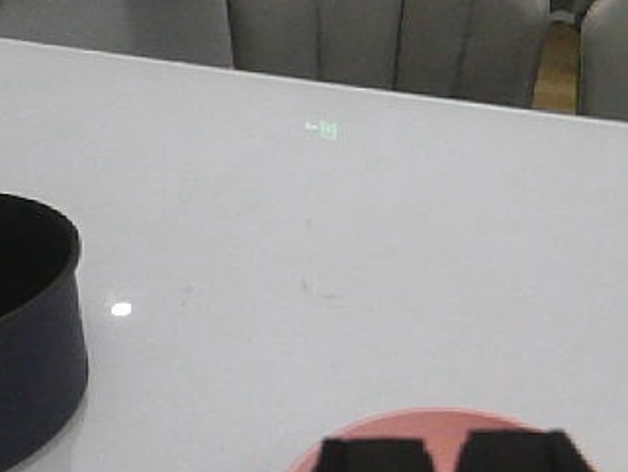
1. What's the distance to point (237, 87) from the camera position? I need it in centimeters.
98.5 centimeters.
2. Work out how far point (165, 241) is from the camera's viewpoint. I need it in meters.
0.687 meters.
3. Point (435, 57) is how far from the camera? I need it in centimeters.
141.2 centimeters.
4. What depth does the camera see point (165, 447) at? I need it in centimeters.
49.0 centimeters.
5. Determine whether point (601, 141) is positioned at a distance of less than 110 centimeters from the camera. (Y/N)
Y.
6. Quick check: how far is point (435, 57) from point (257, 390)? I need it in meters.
0.972 meters.
